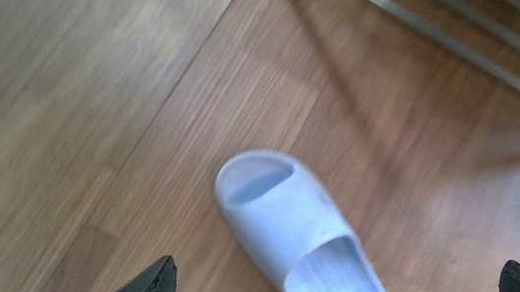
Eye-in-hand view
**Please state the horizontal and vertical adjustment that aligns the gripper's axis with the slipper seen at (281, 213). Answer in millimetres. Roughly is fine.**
31 to the left / 129 down

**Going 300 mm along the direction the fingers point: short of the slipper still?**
no

